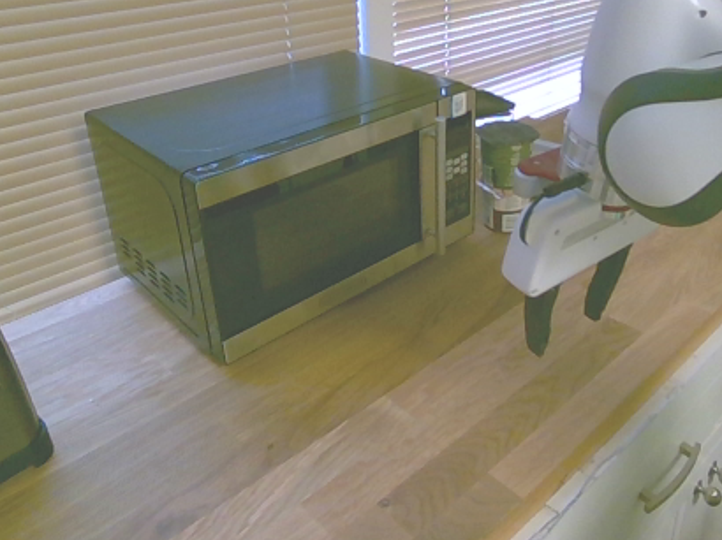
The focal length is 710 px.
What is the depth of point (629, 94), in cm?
43.4
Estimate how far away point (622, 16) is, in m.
0.51
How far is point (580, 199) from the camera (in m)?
0.57
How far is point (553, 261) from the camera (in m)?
0.57
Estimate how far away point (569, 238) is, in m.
0.57
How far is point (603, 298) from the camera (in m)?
0.69
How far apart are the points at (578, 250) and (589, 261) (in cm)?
2.8
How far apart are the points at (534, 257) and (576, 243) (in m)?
0.05
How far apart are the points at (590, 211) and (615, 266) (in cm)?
12.4
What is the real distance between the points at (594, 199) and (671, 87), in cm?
17.2
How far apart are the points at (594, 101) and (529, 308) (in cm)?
20.4
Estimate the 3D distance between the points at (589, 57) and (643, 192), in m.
0.15
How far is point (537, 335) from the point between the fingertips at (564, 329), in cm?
5.7
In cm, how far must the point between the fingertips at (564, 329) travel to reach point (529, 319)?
6.4
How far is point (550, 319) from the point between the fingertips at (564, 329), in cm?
6.6
